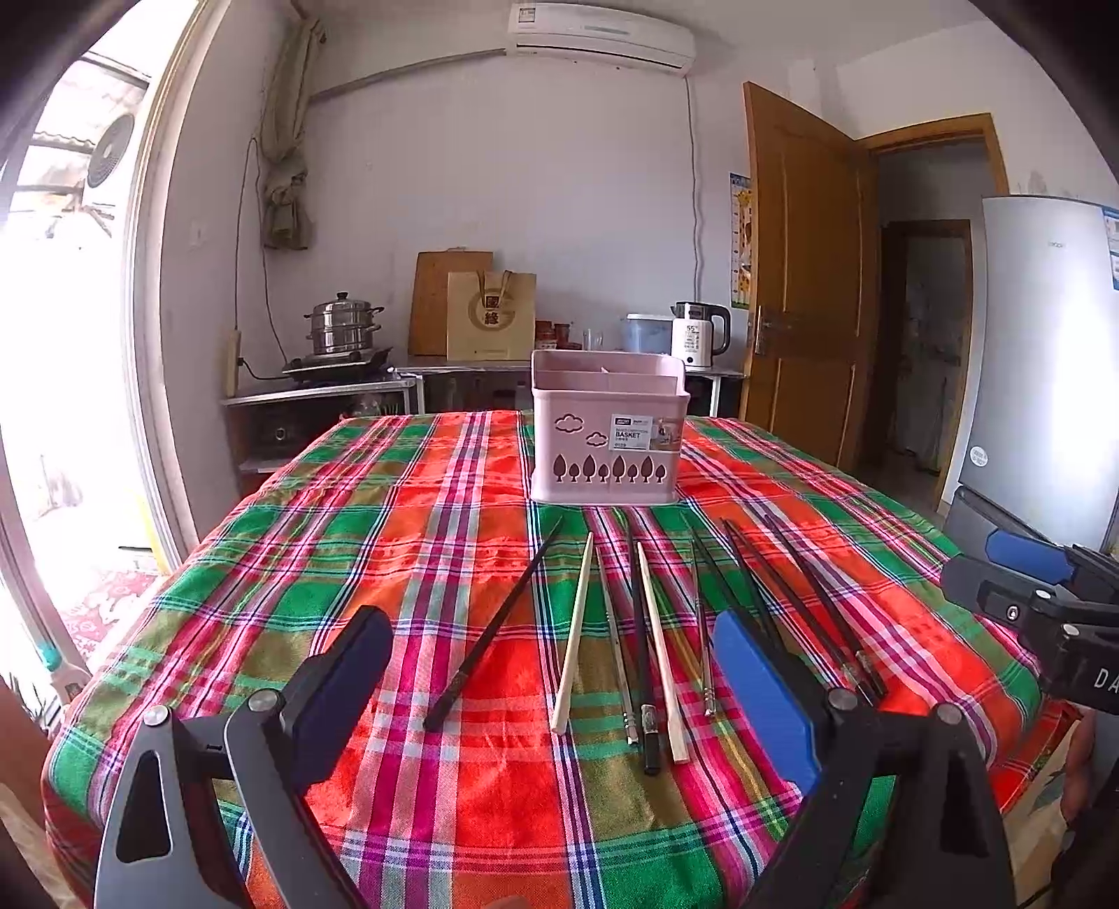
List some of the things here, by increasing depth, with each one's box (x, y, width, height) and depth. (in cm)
- white chopstick: [636, 541, 54, 223], 16.6 cm
- black paintbrush: [619, 509, 42, 266], 17.4 cm
- black paintbrush: [423, 517, 140, 215], 17.9 cm
- white chopstick: [550, 533, 44, 202], 18.6 cm
- plaid tablecloth: [44, 412, 1025, 496], 36.4 cm
- pink plastic basket: [531, 350, 158, 156], 39.0 cm
- electric kettle: [671, 302, 60, 66], 132.4 cm
- wooden door: [740, 83, 138, 388], 138.6 cm
- brown paper bag: [447, 271, 89, 90], 140.4 cm
- wooden cutting board: [408, 250, 85, 106], 159.3 cm

